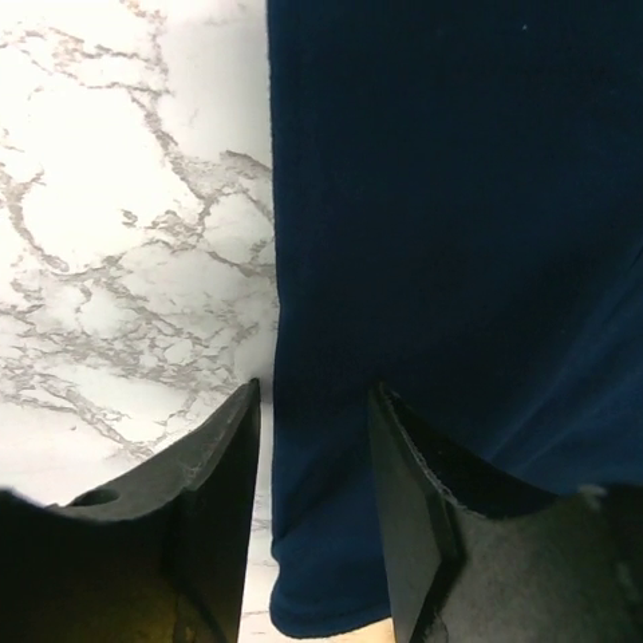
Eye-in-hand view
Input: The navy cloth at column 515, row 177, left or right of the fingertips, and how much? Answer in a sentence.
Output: The left/right displacement of the navy cloth at column 515, row 177 relative to the tool tip is 0.043 metres right.
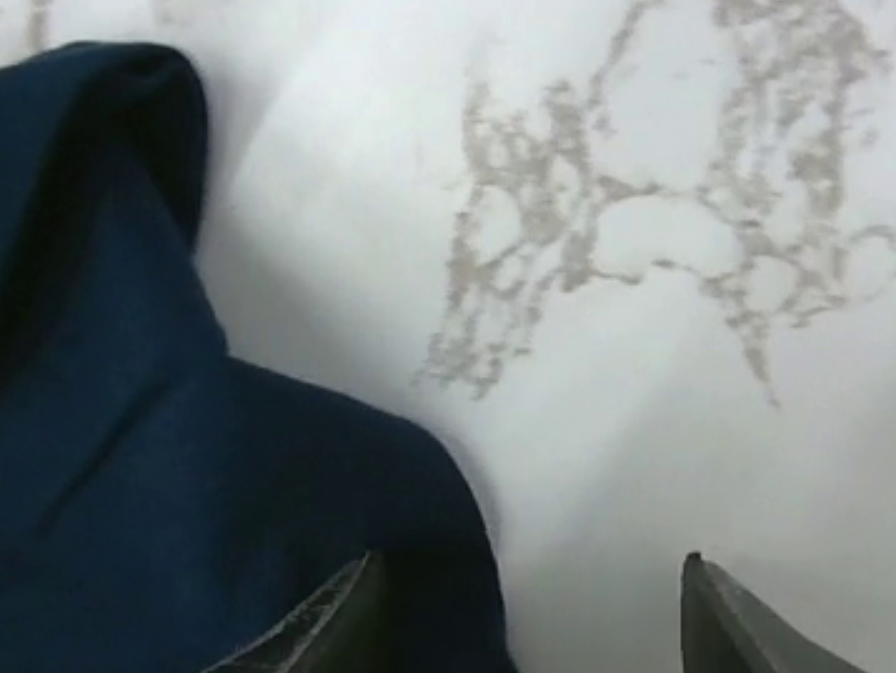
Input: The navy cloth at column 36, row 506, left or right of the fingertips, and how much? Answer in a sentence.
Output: The left/right displacement of the navy cloth at column 36, row 506 relative to the tool tip is 0.074 metres left.
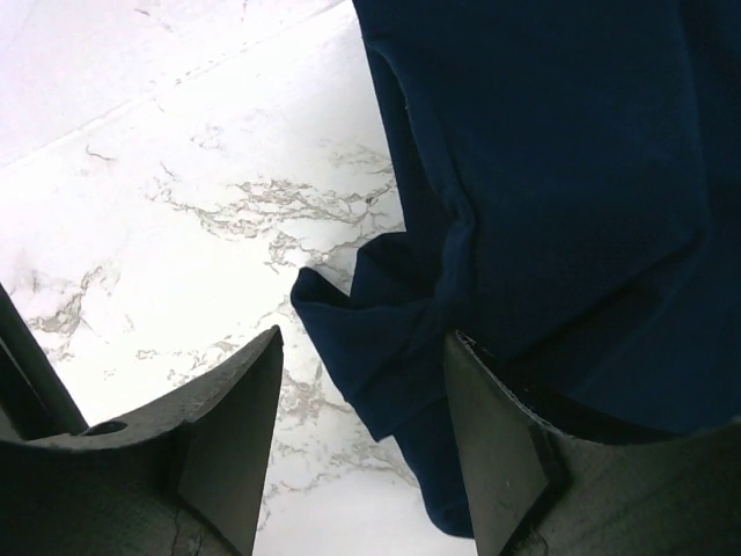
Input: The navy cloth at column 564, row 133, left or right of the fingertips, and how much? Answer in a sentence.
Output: The left/right displacement of the navy cloth at column 564, row 133 relative to the tool tip is 0.071 metres right.
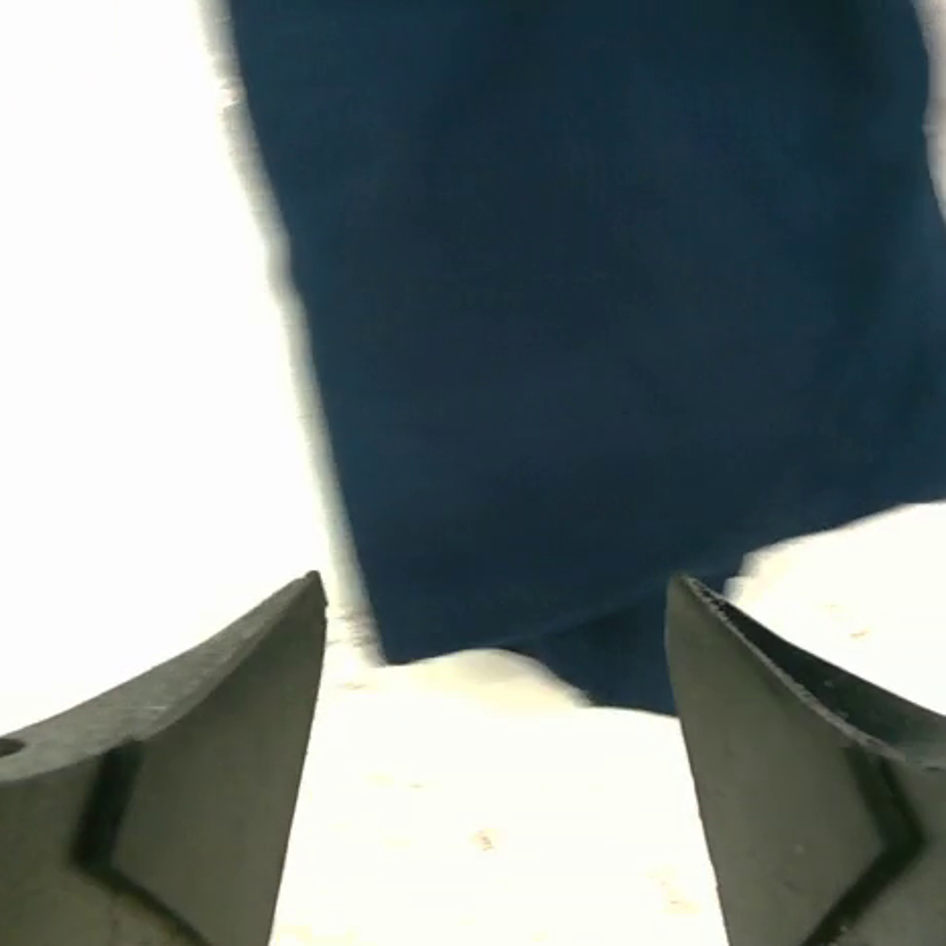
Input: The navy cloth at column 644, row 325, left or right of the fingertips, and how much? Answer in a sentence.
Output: The left/right displacement of the navy cloth at column 644, row 325 relative to the tool tip is 0.042 metres right.
